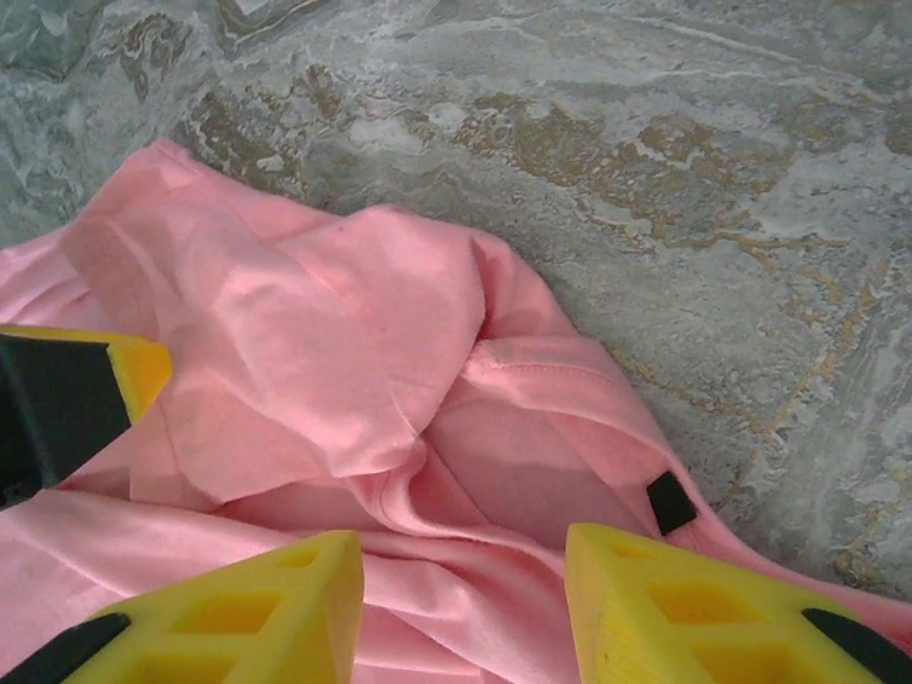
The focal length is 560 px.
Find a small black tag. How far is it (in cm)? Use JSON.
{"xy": [670, 502], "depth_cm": 17.7}
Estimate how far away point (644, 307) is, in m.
0.20
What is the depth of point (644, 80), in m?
0.20
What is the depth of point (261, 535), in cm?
22.7
